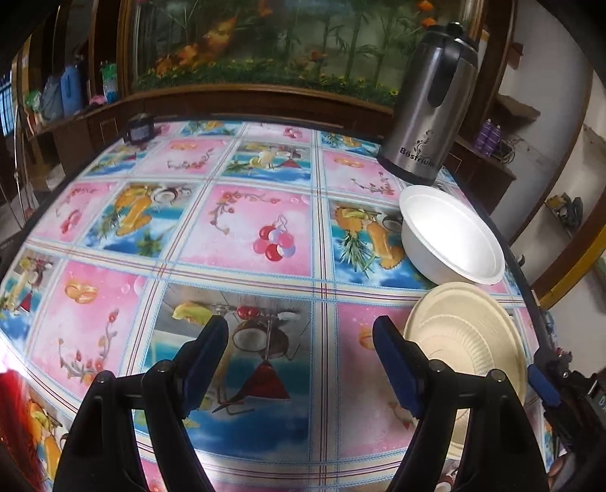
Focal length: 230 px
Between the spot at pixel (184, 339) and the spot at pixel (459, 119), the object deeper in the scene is the spot at pixel (459, 119).
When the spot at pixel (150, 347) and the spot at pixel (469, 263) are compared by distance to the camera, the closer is the spot at pixel (150, 347).
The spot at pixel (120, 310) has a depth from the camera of 149 mm.
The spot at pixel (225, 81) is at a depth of 847 mm.
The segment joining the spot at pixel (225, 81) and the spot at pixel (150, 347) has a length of 1175 mm.
